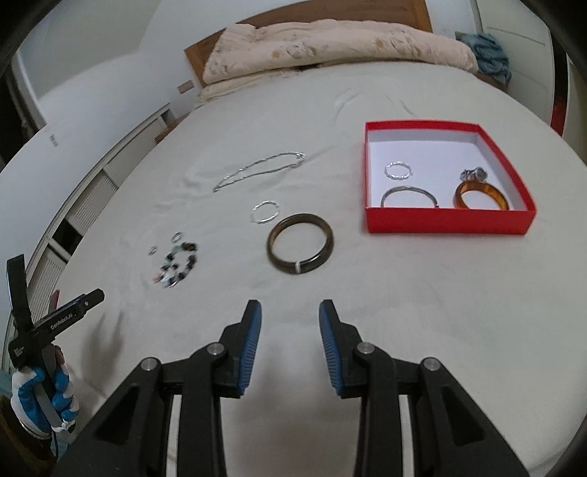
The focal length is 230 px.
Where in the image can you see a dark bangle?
(273,250)

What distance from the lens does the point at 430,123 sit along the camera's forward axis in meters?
0.267

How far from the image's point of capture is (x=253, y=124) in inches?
21.69

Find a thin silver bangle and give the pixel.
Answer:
(407, 188)

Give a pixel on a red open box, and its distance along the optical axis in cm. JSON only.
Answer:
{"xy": [448, 220], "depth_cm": 17.9}

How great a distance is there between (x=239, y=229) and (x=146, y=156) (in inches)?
36.14

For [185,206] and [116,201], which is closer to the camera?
[185,206]

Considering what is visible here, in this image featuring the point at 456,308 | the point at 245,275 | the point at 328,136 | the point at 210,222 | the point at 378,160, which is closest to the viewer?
the point at 456,308

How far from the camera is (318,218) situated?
0.253 metres

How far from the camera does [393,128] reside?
0.976 ft

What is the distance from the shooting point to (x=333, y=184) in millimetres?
290

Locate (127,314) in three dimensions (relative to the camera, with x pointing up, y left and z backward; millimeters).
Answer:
(-102, 246, -266)

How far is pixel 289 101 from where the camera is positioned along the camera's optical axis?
613 mm

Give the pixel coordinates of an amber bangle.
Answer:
[481,189]

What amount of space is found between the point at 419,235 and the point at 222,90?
1435 mm

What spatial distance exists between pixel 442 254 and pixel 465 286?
4.1 cm

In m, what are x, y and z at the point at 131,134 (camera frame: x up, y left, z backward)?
(0.874, 1.227, -1.272)

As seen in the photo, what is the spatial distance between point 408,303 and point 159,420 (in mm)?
189

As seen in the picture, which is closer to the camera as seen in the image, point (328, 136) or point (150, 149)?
point (328, 136)

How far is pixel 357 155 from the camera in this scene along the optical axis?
12.50 inches

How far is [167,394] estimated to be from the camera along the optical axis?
63 millimetres

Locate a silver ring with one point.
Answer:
(398, 171)
